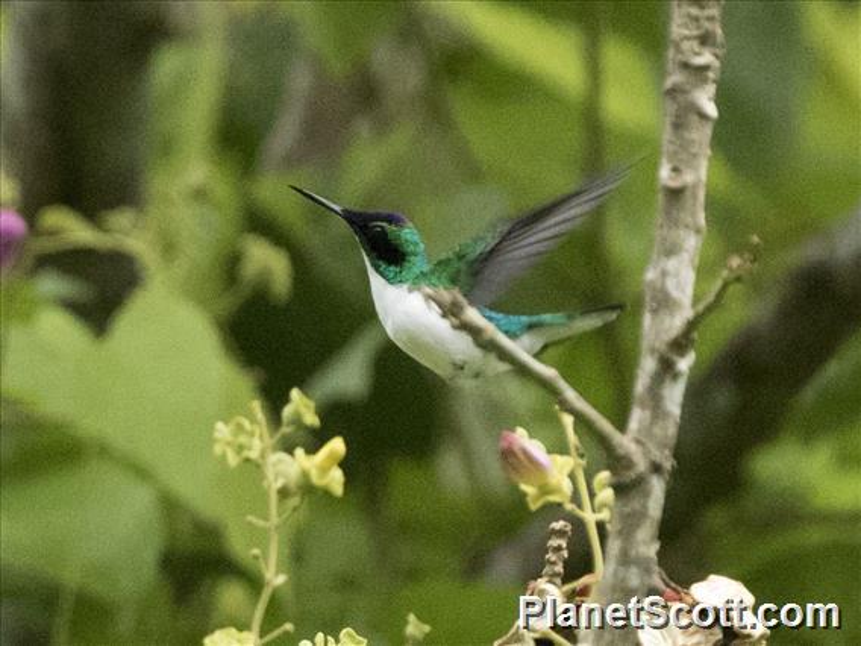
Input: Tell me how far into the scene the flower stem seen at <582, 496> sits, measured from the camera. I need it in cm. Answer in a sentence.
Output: The flower stem seen at <582, 496> is at a depth of 78 cm.
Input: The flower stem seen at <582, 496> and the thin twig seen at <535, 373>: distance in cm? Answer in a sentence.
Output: The flower stem seen at <582, 496> and the thin twig seen at <535, 373> sit about 11 cm from each other.
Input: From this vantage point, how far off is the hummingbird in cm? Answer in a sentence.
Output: The range from the camera to the hummingbird is 83 cm.
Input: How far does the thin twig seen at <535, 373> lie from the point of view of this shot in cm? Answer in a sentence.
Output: From the viewpoint of this photo, the thin twig seen at <535, 373> is 68 cm away.
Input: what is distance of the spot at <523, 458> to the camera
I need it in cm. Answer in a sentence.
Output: Along the camera's viewing axis, the spot at <523, 458> is 76 cm out.
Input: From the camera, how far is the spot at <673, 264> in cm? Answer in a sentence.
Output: Looking through the camera, the spot at <673, 264> is about 74 cm away.
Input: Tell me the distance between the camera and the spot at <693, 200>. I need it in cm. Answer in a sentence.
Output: The spot at <693, 200> sits 74 cm from the camera.
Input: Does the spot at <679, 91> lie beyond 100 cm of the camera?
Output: no
